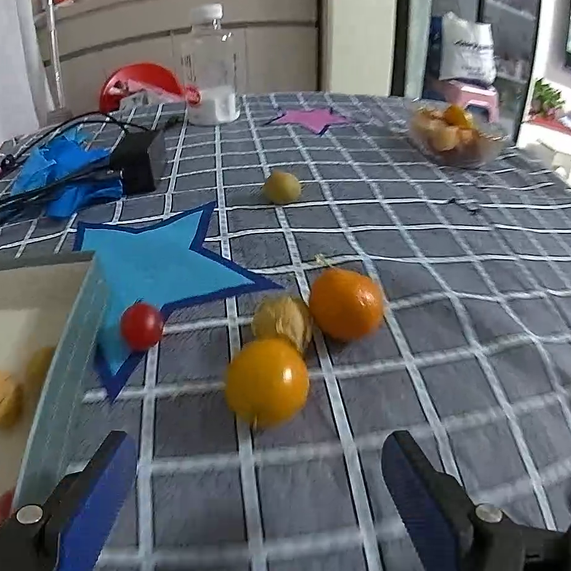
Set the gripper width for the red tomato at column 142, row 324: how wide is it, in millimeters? 22 mm or so.
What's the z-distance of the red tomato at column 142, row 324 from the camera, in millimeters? About 181 mm.
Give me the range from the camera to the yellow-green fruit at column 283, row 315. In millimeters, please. That's 172 mm.
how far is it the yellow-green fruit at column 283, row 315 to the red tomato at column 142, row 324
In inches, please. About 2.7 in, straight-line.
